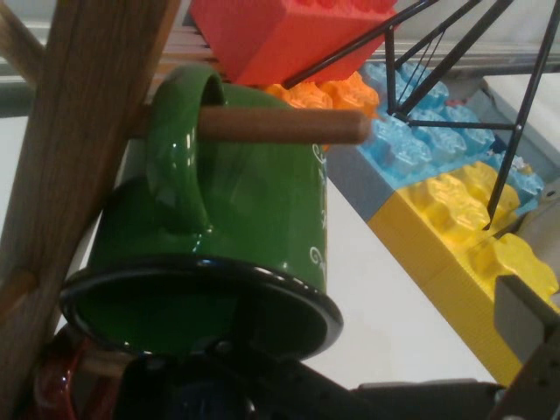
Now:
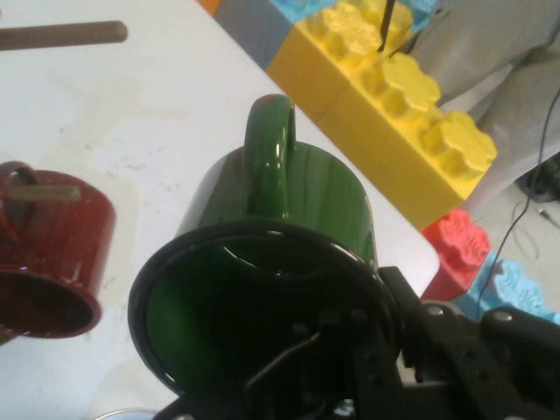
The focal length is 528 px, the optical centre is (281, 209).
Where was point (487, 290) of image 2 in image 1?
out of view
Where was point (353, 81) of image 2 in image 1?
[458, 257]
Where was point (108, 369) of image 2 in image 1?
out of view
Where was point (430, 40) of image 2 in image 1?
[541, 225]
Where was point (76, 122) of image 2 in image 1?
hidden
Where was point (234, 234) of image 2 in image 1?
moved
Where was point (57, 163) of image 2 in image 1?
hidden
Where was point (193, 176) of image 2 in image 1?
hidden
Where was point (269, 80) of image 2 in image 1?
[381, 244]
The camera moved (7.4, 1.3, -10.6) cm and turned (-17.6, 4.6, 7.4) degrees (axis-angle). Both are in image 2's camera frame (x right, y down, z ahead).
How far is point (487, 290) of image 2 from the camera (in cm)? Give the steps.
Same point in image 1: out of view, so can't triangulate
Depth by eye ≈ 140.8 cm
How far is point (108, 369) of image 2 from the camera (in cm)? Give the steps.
Same point in image 1: out of view, so can't triangulate
Depth by eye ≈ 44.5 cm
